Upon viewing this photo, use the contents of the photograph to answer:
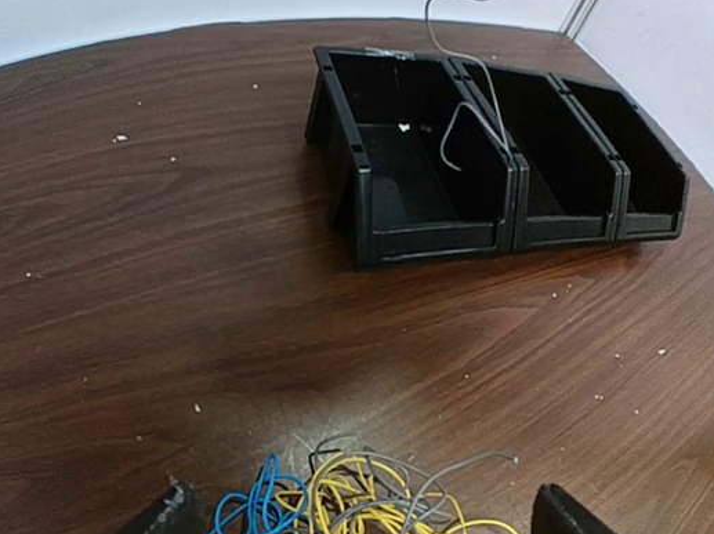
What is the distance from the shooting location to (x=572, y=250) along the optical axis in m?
0.393

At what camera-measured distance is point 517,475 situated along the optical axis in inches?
10.48

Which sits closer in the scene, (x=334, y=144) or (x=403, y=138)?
(x=334, y=144)

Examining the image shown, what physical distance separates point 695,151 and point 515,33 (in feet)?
1.145

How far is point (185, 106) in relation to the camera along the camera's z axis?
383 millimetres

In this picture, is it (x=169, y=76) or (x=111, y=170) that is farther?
(x=169, y=76)

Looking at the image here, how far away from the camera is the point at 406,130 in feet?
1.393

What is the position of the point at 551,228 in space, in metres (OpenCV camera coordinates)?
(0.151, -0.030, 0.339)

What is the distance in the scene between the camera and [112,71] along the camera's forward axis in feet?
1.287

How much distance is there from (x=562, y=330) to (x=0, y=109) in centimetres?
53.9

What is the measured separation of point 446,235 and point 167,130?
247 millimetres

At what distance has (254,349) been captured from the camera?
10.92 inches

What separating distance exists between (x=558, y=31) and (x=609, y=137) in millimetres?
408

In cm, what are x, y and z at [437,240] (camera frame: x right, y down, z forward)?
(5.3, -1.8, 30.7)

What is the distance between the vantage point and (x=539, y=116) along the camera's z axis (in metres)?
0.425

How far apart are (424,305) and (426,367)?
47mm

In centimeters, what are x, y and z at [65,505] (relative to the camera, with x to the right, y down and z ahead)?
(-16.0, 13.0, 19.7)

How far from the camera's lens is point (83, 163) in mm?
324

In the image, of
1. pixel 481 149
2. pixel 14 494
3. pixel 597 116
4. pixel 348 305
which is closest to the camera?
pixel 14 494

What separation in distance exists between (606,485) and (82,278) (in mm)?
389

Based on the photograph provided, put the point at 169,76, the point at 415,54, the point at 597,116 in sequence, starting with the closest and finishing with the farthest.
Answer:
the point at 415,54 < the point at 169,76 < the point at 597,116

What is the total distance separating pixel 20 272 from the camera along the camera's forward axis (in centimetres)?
26.2

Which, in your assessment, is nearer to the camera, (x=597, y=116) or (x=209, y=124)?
(x=209, y=124)
